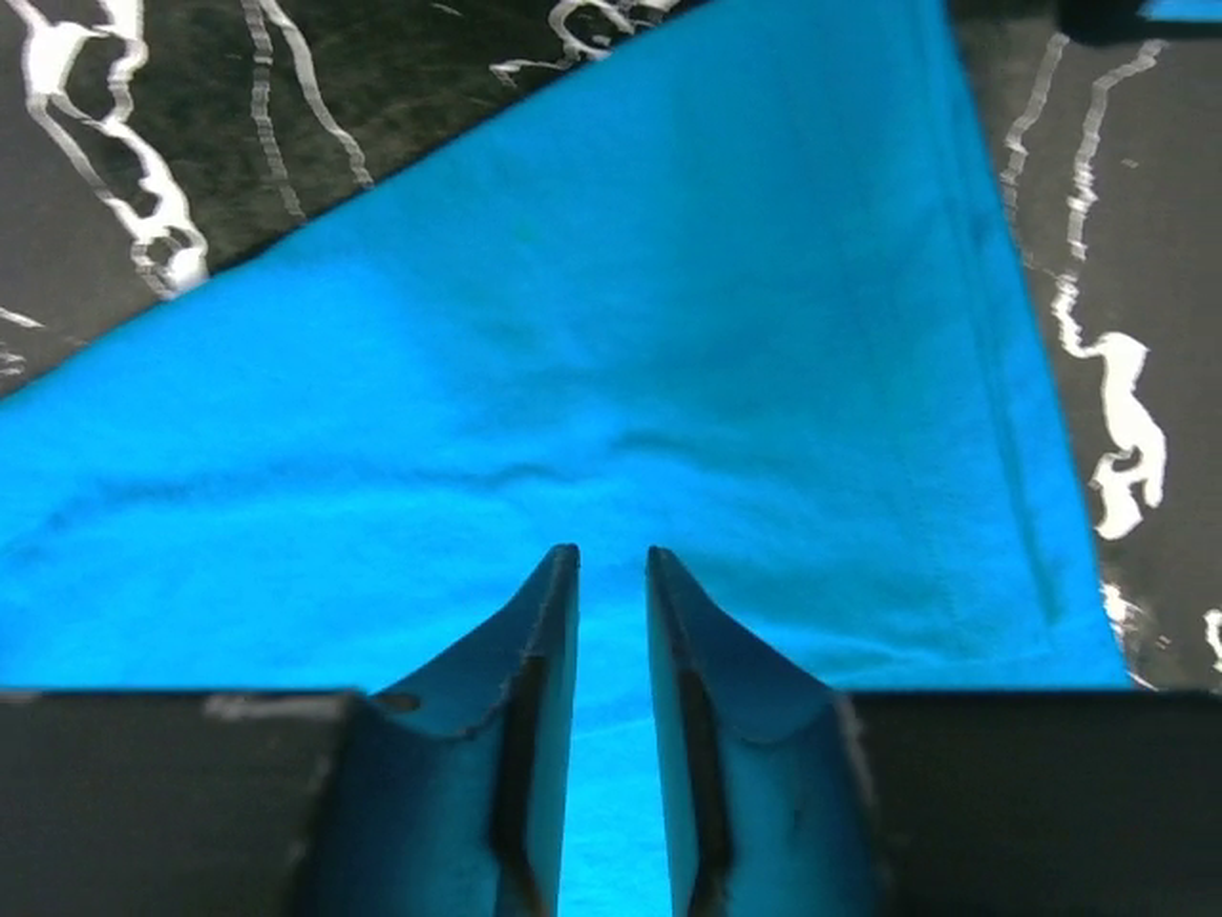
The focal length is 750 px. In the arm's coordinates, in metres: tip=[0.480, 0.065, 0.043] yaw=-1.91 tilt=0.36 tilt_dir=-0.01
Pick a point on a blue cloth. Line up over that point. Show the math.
Blue cloth: pixel (697, 306)
Spot straight below the gripper: (626, 481)
Error right in the picture: about 0.015 m
Error up in the picture: about 0.045 m
Picture right, in the arm's axes = (cos(yaw), sin(yaw)) = (cos(-1.91), sin(-1.91)) = (-0.333, -0.943)
Picture up, in the arm's axes = (-sin(yaw), cos(yaw)) = (0.943, -0.333)
Move = error right * picture right + error up * picture up = 0.015 * (-0.333, -0.943) + 0.045 * (0.943, -0.333) = (0.037, -0.029) m
Target = tip + move = (0.480, 0.065) + (0.037, -0.029) = (0.517, 0.036) m
Length of the move = sqrt(0.037^2 + (-0.029)^2) = 0.047 m
Lined up before moving (within 0.02 m)? 0.047 >= 0.02, so no
